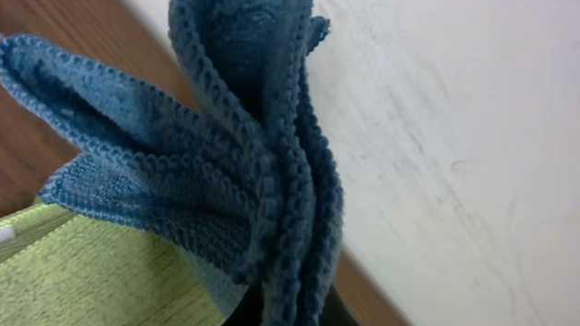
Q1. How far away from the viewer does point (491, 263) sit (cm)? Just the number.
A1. 32

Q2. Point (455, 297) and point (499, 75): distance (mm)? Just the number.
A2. 310

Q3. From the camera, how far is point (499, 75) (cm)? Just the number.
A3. 20

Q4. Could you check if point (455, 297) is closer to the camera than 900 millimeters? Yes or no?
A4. yes

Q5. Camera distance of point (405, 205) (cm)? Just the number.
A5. 33

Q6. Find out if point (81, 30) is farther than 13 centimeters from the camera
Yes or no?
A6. yes

